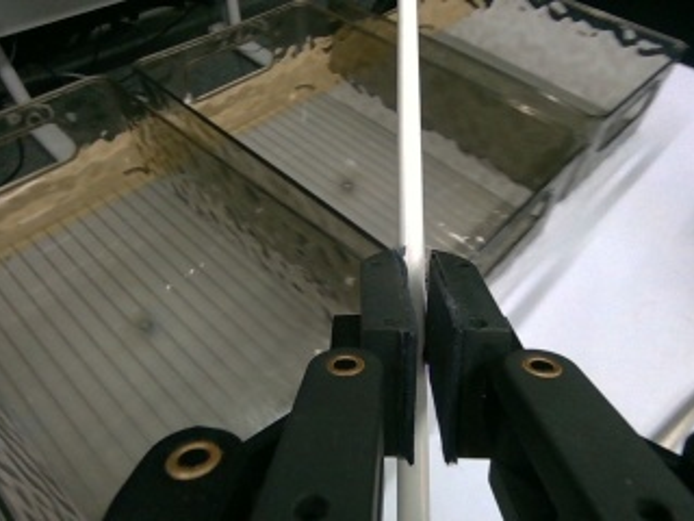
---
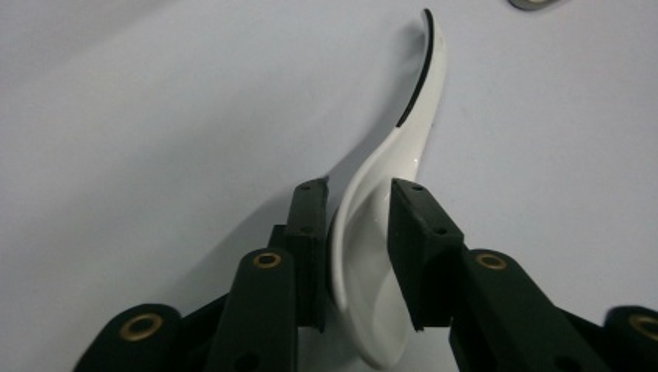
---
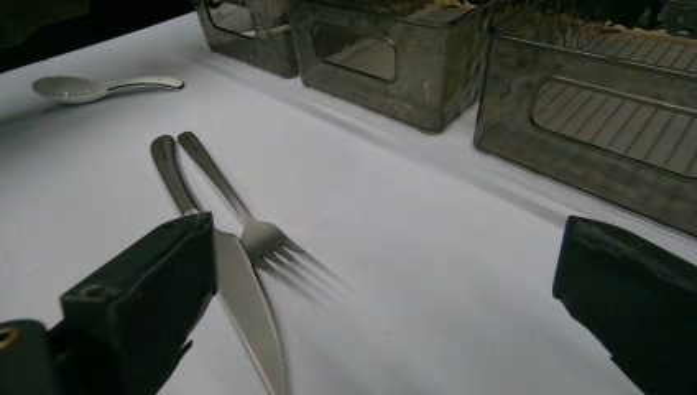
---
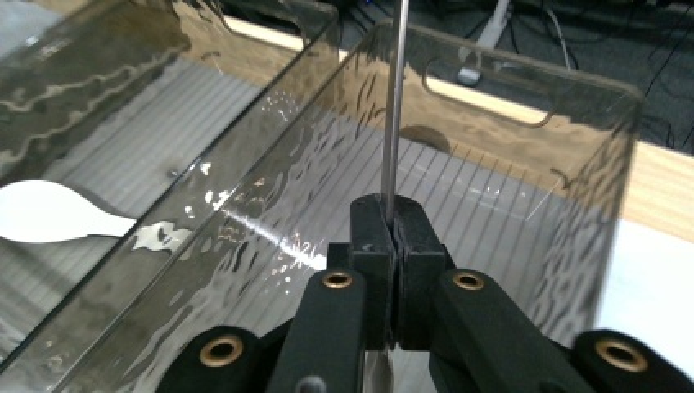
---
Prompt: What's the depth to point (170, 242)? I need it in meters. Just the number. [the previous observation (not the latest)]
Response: 0.07

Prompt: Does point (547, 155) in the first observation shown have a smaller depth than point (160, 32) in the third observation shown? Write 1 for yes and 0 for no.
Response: 1

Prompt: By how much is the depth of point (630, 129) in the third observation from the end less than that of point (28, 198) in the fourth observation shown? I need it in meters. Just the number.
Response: 0.08

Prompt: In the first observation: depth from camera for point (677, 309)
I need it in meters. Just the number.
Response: 0.29

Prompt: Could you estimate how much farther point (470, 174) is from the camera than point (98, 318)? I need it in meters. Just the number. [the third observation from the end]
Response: 0.03

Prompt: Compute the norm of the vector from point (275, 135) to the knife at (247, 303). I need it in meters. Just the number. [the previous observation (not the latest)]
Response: 0.14

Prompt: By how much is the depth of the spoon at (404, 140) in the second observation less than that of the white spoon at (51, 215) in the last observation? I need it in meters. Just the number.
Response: 0.12

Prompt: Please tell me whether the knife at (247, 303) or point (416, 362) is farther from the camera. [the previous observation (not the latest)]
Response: knife at (247, 303)

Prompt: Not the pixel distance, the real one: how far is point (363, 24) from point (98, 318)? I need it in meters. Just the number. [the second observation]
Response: 0.14

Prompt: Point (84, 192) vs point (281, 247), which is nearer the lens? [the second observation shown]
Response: point (281, 247)

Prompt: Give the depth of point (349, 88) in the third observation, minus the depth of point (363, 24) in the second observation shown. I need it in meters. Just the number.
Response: 0.14

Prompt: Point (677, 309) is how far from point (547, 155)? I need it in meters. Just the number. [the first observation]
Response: 0.13

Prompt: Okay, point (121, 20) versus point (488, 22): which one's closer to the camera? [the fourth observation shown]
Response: point (121, 20)

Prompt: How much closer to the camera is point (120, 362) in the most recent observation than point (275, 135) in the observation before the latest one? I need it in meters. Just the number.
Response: 0.14

